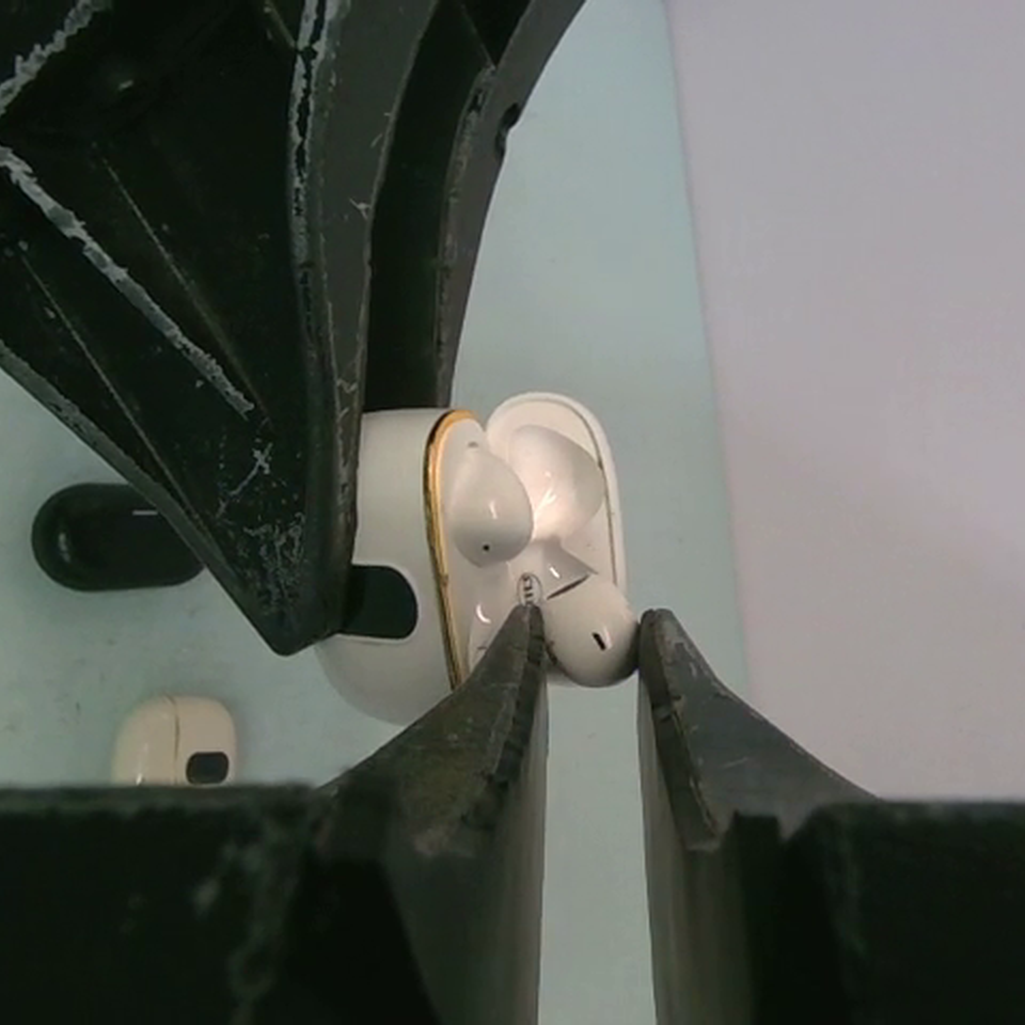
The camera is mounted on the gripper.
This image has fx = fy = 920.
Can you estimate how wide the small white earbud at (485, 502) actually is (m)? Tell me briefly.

The small white earbud at (485, 502) measures 0.015 m across.

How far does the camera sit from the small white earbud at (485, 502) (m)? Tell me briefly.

Measured from the camera, the small white earbud at (485, 502) is 0.140 m away.

